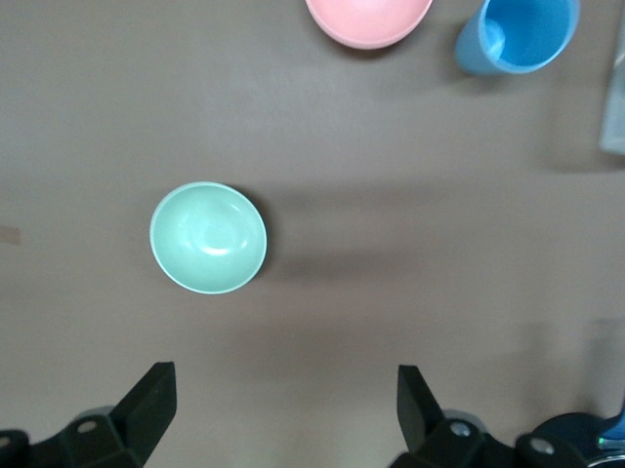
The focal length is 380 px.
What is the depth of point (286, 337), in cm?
53.0
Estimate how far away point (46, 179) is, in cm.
47.6
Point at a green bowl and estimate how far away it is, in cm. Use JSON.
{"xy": [207, 229], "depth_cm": 48.1}
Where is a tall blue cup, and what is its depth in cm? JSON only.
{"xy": [513, 36], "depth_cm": 40.7}
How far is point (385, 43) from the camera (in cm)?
38.5
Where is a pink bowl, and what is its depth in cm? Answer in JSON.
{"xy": [358, 23], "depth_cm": 41.2}
